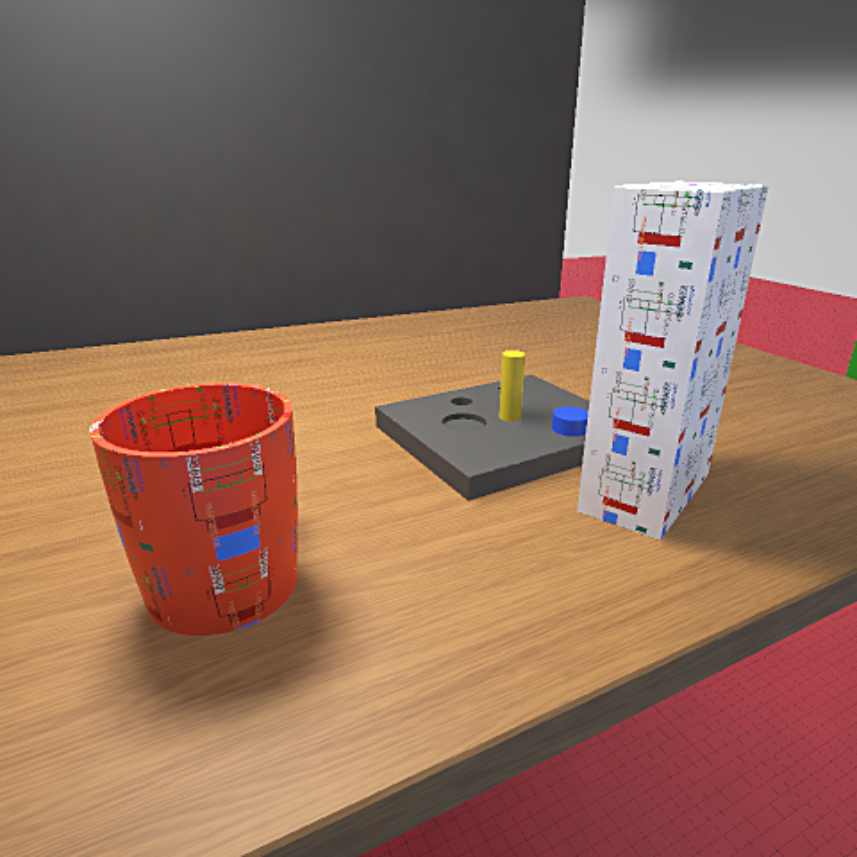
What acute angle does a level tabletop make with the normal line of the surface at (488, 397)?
Around 90°.

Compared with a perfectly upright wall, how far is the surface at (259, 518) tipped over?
Around 3°.

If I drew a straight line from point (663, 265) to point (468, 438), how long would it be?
Around 201 mm.

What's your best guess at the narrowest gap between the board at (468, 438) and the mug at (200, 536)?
Around 115 mm.

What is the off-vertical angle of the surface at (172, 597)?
Around 6°.

